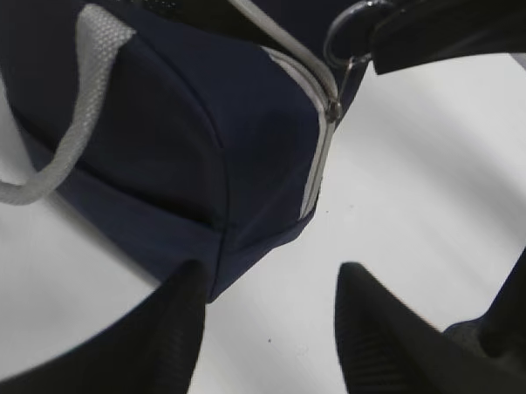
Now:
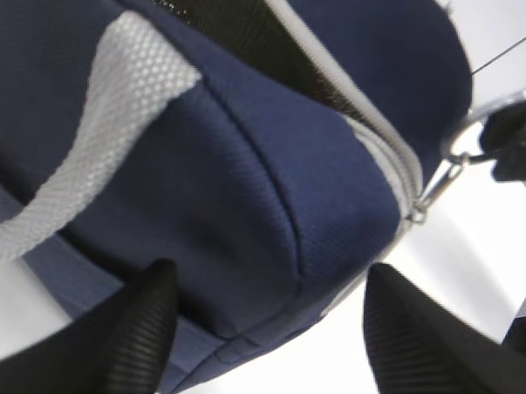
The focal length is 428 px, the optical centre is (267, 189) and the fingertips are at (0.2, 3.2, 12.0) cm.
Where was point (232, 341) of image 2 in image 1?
[226, 230]
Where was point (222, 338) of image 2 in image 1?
[220, 231]
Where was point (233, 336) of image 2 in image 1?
[224, 225]
